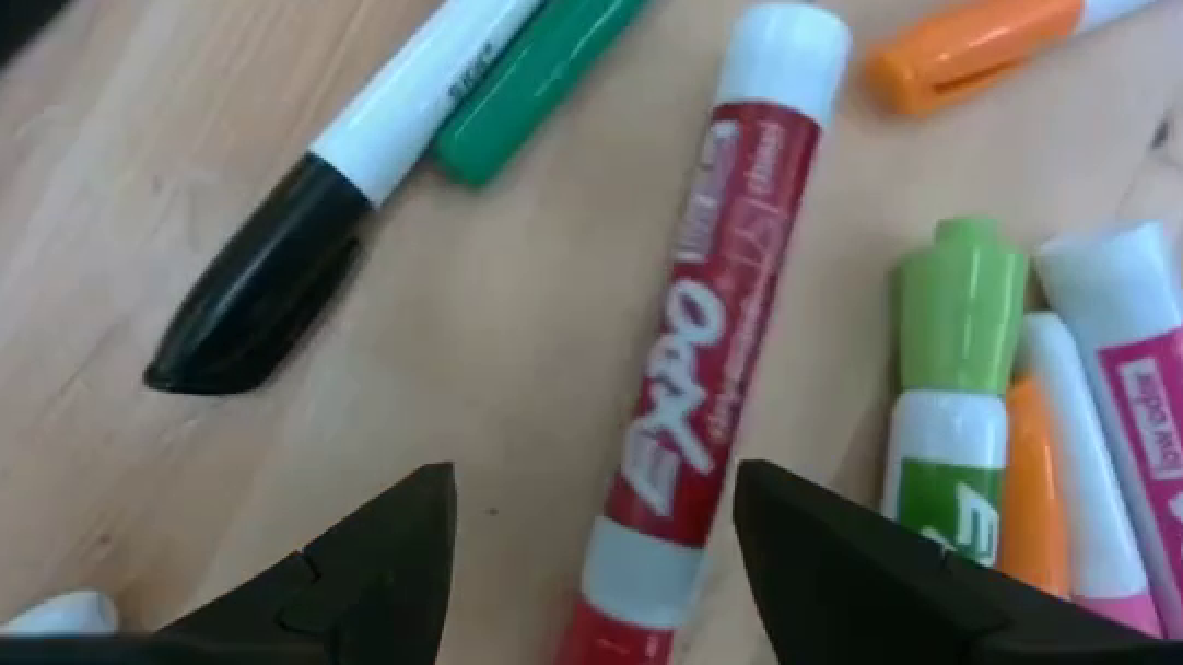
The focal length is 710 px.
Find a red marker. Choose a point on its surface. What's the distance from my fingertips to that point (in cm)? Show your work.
Where the fingertips would meet: at (604, 498), depth: about 11.0 cm
Red marker: at (676, 477), depth: about 10.1 cm
Forward = object depth - fingertip depth = 10.1 - 11.0 = -0.9 cm
Right of the fingertips: about 1.0 cm
Down from the fingertips: about -0.4 cm
Straight-line distance = sqrt(forward^2 + right^2 + down^2) = sqrt((-0.9)^2 + 1.0^2 + (-0.4)^2) = 1.4 cm
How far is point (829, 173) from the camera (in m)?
0.122
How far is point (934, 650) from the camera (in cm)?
6.3
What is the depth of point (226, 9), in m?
0.103
